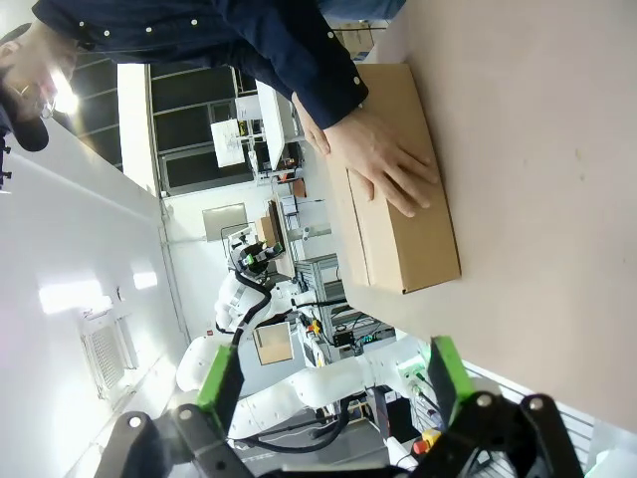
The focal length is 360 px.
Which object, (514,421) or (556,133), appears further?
(556,133)

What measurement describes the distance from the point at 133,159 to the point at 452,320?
16.643ft

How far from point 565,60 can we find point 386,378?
0.92 meters

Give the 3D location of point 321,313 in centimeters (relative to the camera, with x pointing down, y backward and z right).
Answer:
(44.3, -240.0, 1.8)

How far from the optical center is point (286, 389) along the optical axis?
0.96 m

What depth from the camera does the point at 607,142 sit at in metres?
0.24

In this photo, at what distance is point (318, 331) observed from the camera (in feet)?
8.28

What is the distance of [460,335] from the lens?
559 mm

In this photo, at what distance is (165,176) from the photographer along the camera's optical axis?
200.00 inches

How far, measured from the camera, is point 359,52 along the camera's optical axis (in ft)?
7.32

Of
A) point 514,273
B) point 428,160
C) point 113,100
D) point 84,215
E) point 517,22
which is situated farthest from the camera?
point 113,100

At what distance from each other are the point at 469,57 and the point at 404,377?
0.85 m

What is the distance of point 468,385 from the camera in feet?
0.34

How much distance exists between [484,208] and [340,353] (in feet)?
7.21

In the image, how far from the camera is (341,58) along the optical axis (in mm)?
432

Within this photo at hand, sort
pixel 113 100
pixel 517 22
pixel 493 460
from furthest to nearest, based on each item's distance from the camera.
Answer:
pixel 113 100, pixel 493 460, pixel 517 22

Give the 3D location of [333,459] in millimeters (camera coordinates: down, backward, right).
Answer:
(2515, -3762, 174)

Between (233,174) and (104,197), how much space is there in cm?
265.1

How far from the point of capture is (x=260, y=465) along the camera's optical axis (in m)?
3.70

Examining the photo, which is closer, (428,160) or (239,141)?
(428,160)

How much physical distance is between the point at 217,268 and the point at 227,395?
5447 millimetres

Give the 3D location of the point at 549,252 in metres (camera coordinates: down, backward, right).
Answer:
(0.005, -0.341, 0.254)

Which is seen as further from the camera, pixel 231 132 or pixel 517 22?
pixel 231 132
